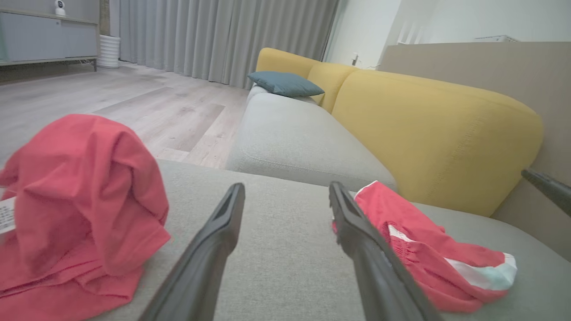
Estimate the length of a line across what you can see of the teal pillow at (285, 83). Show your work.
Actual span ≈ 64.0 cm
Endpoints: (247, 75), (323, 92)
Span in the image = √((323 - 247)² + (92 - 75)²) = 78 px
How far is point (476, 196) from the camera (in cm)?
65.8
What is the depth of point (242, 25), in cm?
309.4
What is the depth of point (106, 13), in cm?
234.1
